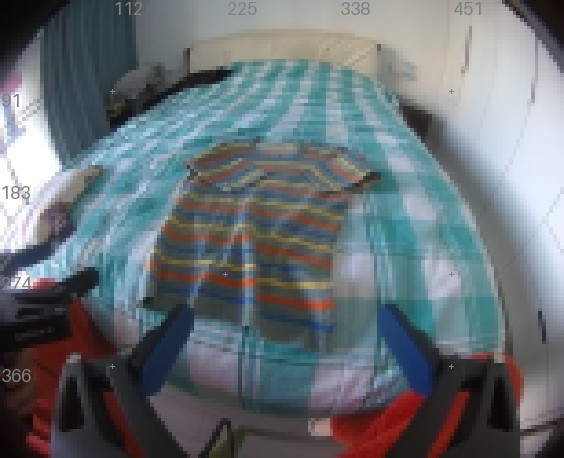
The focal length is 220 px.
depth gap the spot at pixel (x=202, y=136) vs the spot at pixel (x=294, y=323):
36.3cm
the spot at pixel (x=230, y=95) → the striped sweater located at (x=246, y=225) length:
125.4cm
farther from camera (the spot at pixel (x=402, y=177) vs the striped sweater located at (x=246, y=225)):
the spot at pixel (x=402, y=177)
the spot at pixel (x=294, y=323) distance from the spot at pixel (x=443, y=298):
23.6cm
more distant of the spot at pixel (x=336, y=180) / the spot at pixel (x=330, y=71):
the spot at pixel (x=330, y=71)
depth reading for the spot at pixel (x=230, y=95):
114.3cm
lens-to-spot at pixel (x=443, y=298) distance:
26.3cm
